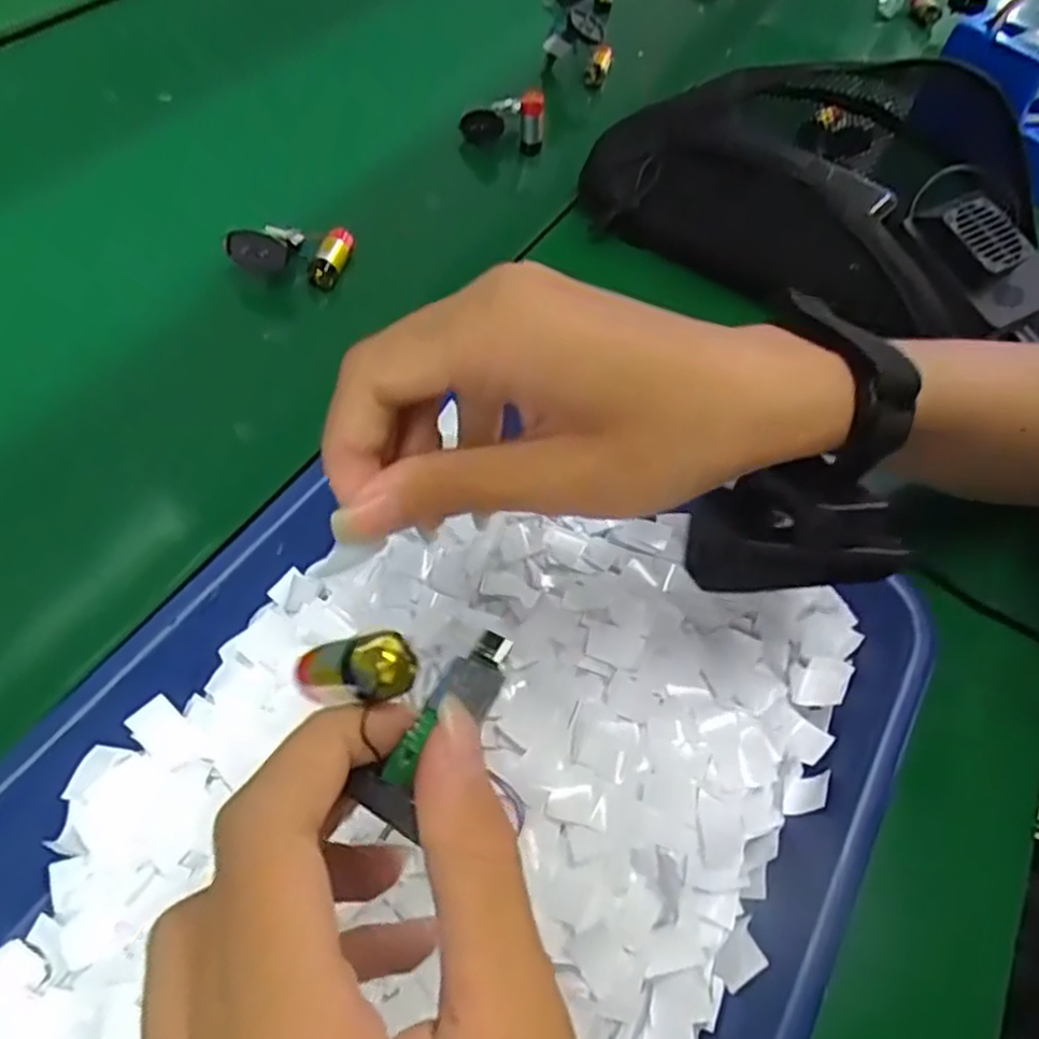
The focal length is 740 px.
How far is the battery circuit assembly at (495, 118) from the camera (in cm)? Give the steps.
Edges: (459, 122), (544, 122)
Physical size ≈ 6.0 cm
Apparent size = 544 − 459 = 85 px
Depth = focal length × physical size / apparent size = 740 × 6.0 / 85 = 52.2 cm
